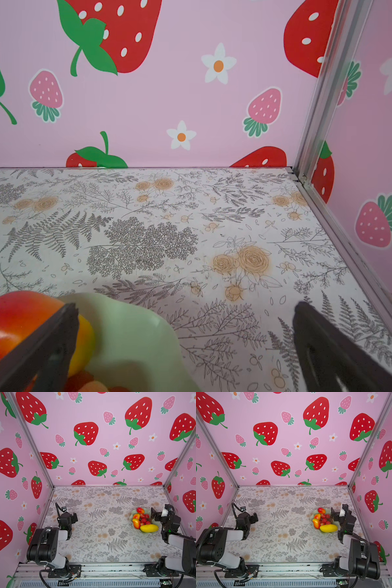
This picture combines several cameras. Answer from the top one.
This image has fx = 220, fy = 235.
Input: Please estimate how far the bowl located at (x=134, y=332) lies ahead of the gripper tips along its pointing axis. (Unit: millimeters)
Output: The bowl located at (x=134, y=332) is 50 millimeters ahead.
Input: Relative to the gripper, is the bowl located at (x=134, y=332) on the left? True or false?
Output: true
